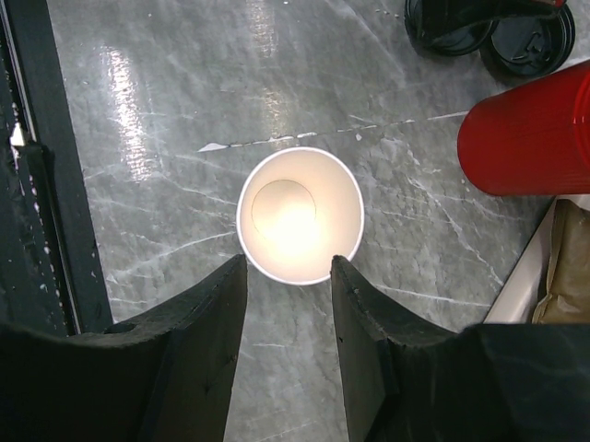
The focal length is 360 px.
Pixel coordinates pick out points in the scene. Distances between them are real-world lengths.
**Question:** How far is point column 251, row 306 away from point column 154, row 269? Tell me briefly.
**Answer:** roughly 9.5 cm

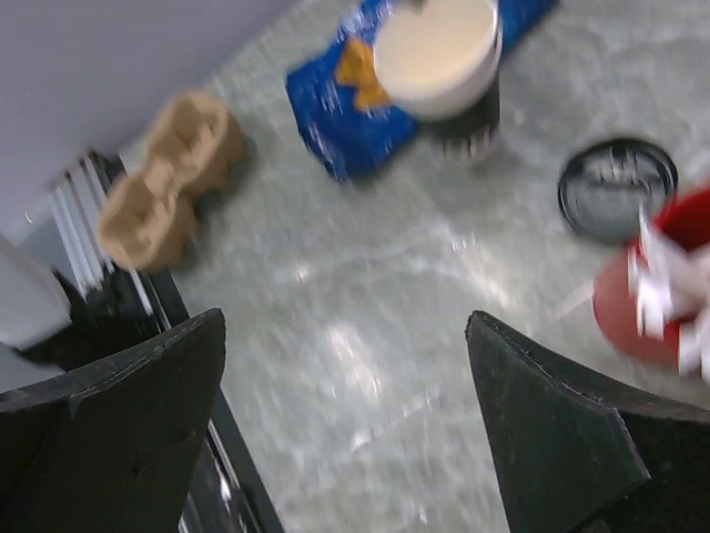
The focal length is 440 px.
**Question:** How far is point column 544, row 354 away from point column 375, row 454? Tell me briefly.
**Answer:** roughly 36.3 cm

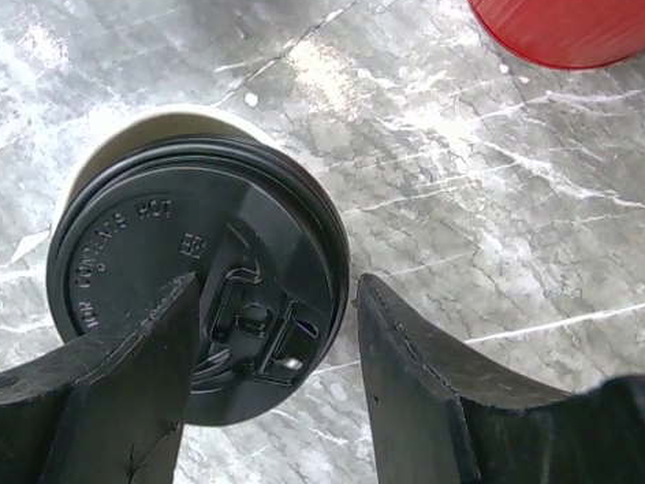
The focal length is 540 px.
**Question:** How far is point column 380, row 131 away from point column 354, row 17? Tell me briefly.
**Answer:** roughly 5.7 cm

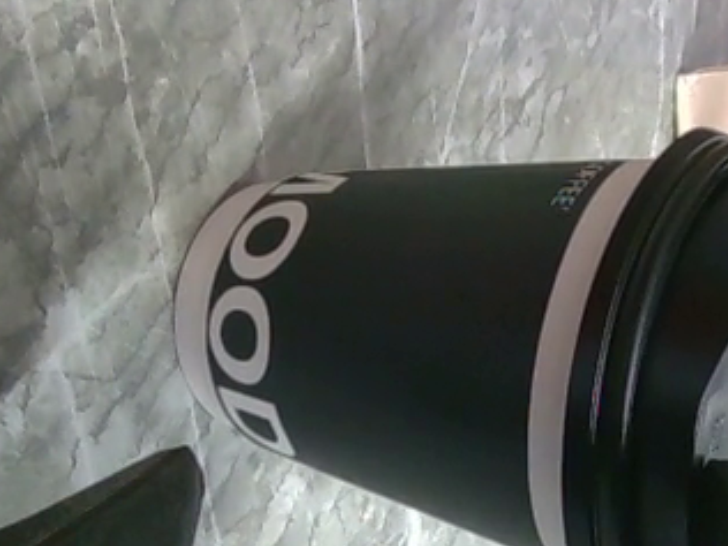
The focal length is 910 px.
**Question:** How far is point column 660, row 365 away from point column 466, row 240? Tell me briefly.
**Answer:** roughly 4.1 cm

